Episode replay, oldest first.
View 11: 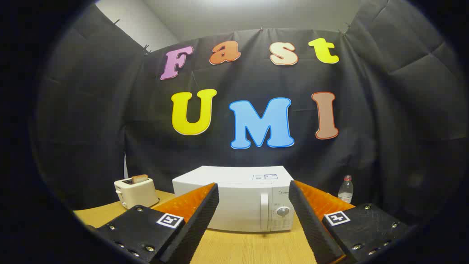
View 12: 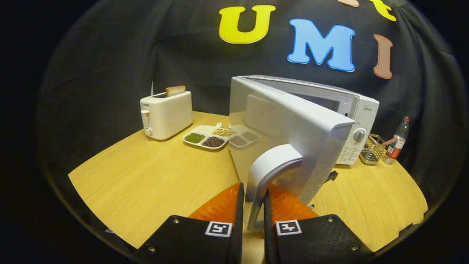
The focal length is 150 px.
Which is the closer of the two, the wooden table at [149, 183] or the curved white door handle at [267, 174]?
In the comparison between the wooden table at [149, 183] and the curved white door handle at [267, 174], the closer to the camera is the curved white door handle.

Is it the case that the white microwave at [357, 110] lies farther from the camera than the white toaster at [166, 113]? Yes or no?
No

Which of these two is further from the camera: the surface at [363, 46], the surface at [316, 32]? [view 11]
In terms of distance to the camera, between the surface at [363, 46] and the surface at [316, 32] the larger belongs to the surface at [316, 32].

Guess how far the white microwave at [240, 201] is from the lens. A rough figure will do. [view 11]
The estimated depth of the white microwave at [240, 201] from the camera is 16 in.

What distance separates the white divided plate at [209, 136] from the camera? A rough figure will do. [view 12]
Measured from the camera, the white divided plate at [209, 136] is 21 in away.

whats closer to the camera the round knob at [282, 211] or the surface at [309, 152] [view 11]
Measured from the camera, the closer of the round knob at [282, 211] and the surface at [309, 152] is the round knob at [282, 211].

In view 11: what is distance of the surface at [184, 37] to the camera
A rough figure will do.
The surface at [184, 37] appears at a camera distance of 82 in.

